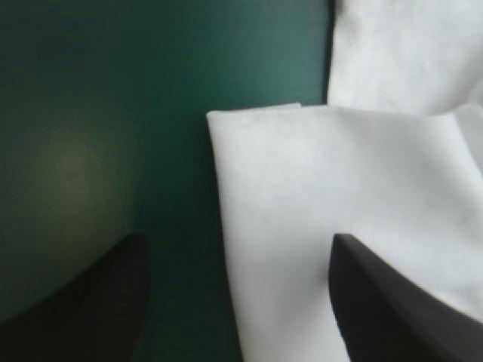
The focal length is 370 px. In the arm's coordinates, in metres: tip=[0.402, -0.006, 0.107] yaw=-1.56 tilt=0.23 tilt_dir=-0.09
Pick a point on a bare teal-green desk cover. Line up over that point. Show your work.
Bare teal-green desk cover: pixel (109, 82)
Spot straight below the gripper: (241, 239)
Offset right in the picture ≈ -0.047 m
Offset up in the picture ≈ 0.060 m
Picture right, in the arm's axes = (cos(yaw), sin(yaw)) = (cos(-1.56), sin(-1.56)) = (0.011, -1.000)
Picture up, in the arm's axes = (-sin(yaw), cos(yaw)) = (1.000, 0.011)
Move = offset right × picture right + offset up × picture up = -0.047 × (0.011, -1.000) + 0.060 × (1.000, 0.011) = (0.059, 0.048) m
Target = tip + move = (0.402, -0.006) + (0.059, 0.048) = (0.461, 0.042) m
Length of the move = √(0.059² + 0.048²) = 0.076 m
Already lined up (within 0.02 m)? 0.076 ≥ 0.02, so no
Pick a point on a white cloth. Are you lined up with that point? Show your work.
White cloth: pixel (307, 173)
Spot straight below the gripper: (241, 239)
Offset right in the picture ≈ 0.025 m
Offset up in the picture ≈ 0.024 m
Picture right, in the arm's axes = (cos(yaw), sin(yaw)) = (cos(-1.56), sin(-1.56)) = (0.011, -1.000)
Picture up, in the arm's axes = (-sin(yaw), cos(yaw)) = (1.000, 0.011)
Move = offset right × picture right + offset up × picture up = 0.025 × (0.011, -1.000) + 0.024 × (1.000, 0.011) = (0.024, -0.025) m
Target = tip + move = (0.402, -0.006) + (0.024, -0.025) = (0.426, -0.031) m
Length of the move = √(0.024² + (-0.025)²) = 0.035 m
Lined up (within 0.02 m)? 0.035 ≥ 0.02, so no
